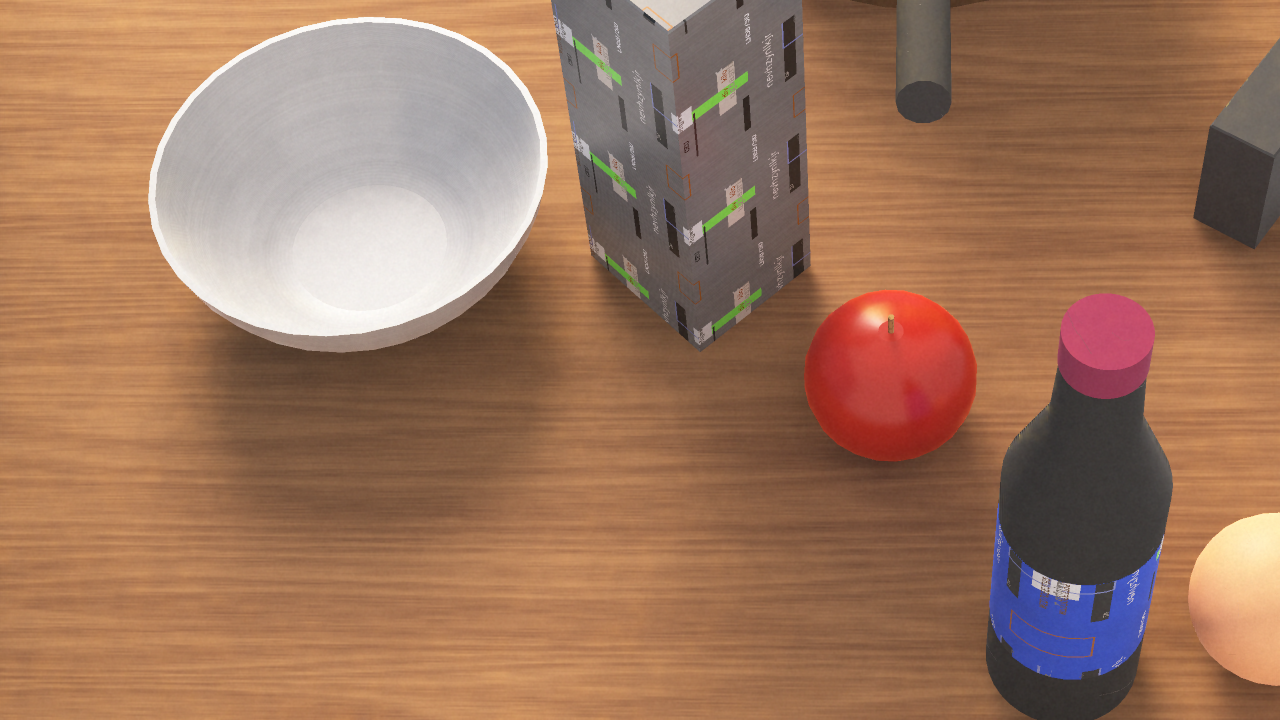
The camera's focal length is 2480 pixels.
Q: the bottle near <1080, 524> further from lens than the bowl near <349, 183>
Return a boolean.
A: False
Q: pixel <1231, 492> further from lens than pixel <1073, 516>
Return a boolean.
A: True
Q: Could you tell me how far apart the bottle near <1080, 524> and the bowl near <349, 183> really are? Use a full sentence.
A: From the bottle near <1080, 524> to the bowl near <349, 183> it is 0.43 m.
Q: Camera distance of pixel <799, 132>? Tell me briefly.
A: Pixel <799, 132> sits 1.02 m from the camera.
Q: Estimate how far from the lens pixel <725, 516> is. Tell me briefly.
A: Pixel <725, 516> appears at a camera distance of 1.04 m.
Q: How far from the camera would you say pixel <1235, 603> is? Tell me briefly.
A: The range from the camera to pixel <1235, 603> is 0.94 m.
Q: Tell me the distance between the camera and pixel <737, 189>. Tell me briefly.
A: Pixel <737, 189> has a depth from the camera of 1.02 m.
